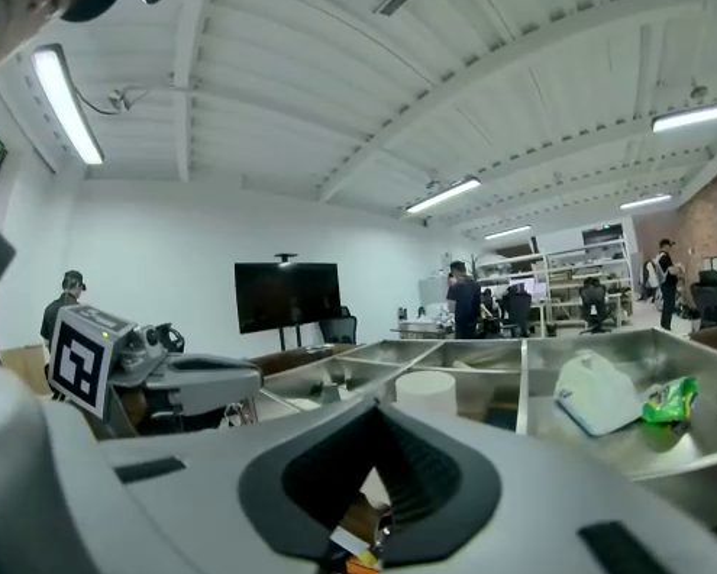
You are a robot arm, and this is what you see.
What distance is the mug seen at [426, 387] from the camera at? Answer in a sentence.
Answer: Along the camera's viewing axis, the mug seen at [426, 387] is 0.25 meters out.
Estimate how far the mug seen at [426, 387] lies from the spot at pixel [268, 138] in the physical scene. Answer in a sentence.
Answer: The distance separating the spot at pixel [268, 138] and the mug seen at [426, 387] is roughly 2.63 meters.
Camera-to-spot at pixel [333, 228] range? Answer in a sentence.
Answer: The spot at pixel [333, 228] appears at a camera distance of 3.30 meters.
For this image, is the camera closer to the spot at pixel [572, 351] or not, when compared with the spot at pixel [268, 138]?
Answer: yep
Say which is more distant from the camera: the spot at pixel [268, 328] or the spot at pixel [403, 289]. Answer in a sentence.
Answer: Of the pair the spot at pixel [268, 328] and the spot at pixel [403, 289], the one farther out is the spot at pixel [403, 289].
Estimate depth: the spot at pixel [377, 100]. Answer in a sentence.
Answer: The distance between the lens and the spot at pixel [377, 100] is 1.60 meters.
